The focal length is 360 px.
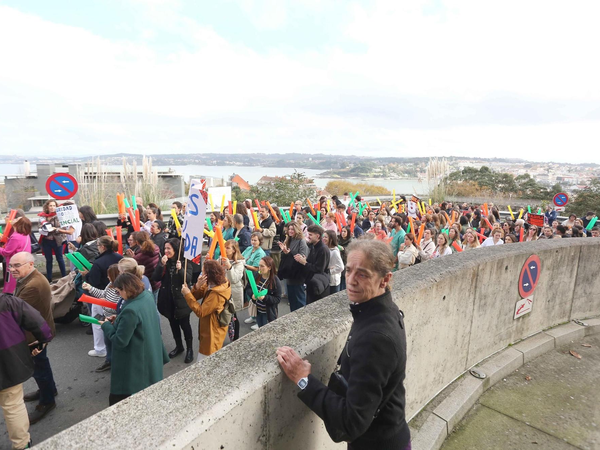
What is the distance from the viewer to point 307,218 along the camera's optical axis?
9.85 meters

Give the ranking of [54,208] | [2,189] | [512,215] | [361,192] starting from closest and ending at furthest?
1. [54,208]
2. [512,215]
3. [2,189]
4. [361,192]

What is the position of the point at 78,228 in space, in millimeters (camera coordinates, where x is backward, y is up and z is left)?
(-7048, -69, 4413)

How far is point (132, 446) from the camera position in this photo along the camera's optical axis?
125cm

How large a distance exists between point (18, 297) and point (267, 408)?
11.1ft

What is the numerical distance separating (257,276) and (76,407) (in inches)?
114

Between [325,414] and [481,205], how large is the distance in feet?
57.5

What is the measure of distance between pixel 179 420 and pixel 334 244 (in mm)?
4859

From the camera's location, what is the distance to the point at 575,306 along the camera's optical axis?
4988 millimetres

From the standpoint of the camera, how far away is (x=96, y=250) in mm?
5616

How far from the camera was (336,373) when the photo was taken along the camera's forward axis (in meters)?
1.86

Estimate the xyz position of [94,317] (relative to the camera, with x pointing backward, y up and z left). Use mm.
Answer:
(-4735, -1238, 2751)

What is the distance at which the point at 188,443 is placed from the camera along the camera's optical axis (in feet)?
4.30

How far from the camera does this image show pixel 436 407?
3.19 meters

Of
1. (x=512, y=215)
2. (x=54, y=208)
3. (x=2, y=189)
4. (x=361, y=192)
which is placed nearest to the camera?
(x=54, y=208)

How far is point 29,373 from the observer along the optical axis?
305 cm

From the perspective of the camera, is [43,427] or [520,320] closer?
[43,427]

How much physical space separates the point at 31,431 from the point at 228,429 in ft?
10.6

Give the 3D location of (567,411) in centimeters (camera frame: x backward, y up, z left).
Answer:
(-342, -177, -254)

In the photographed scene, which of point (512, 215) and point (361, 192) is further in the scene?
point (361, 192)

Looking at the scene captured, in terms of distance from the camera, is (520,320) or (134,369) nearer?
(134,369)

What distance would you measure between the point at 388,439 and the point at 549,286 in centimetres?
392

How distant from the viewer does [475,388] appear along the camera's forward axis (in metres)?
3.48
